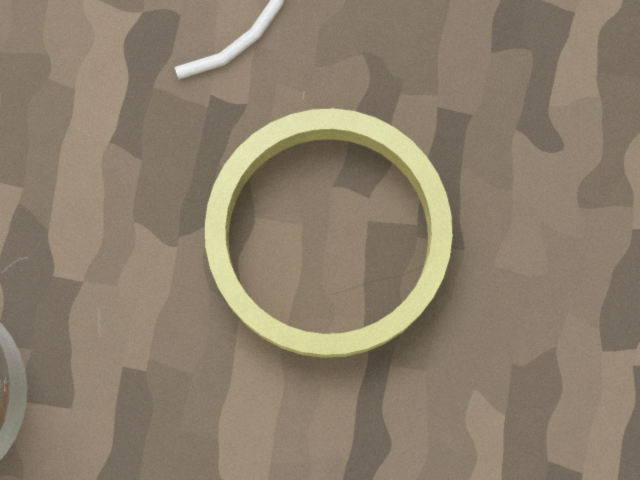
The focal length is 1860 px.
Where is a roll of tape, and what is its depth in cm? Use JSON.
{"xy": [324, 130], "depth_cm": 69.2}
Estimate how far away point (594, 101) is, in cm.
71.4
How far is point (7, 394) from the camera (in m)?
0.658
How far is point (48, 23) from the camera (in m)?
0.717
